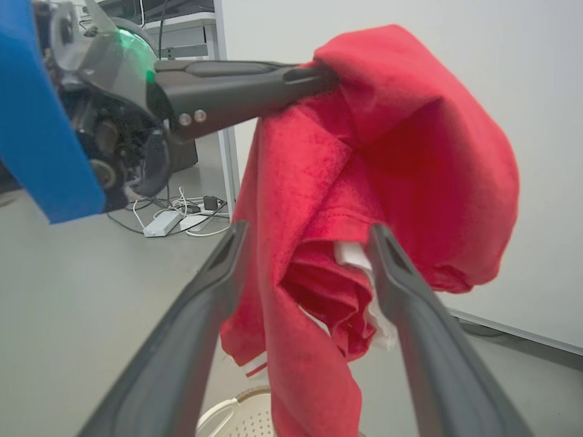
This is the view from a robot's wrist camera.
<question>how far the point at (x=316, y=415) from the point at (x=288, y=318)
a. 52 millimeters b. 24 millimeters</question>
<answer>a</answer>
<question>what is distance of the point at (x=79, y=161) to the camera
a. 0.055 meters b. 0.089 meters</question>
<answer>b</answer>
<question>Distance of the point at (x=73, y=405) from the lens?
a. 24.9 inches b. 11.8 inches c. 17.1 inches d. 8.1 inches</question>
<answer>a</answer>
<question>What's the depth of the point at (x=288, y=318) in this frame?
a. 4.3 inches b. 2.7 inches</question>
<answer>a</answer>
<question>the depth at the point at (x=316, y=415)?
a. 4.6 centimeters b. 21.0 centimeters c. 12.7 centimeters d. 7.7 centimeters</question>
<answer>c</answer>
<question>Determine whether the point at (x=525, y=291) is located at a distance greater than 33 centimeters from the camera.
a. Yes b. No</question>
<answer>a</answer>
